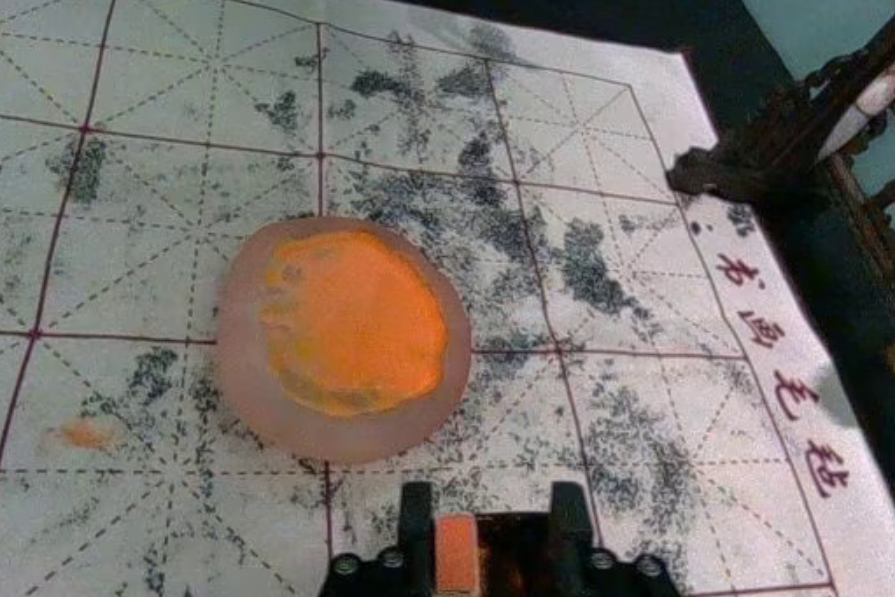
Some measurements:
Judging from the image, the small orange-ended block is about 0.016 meters long.
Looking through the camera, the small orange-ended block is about 0.144 meters away.
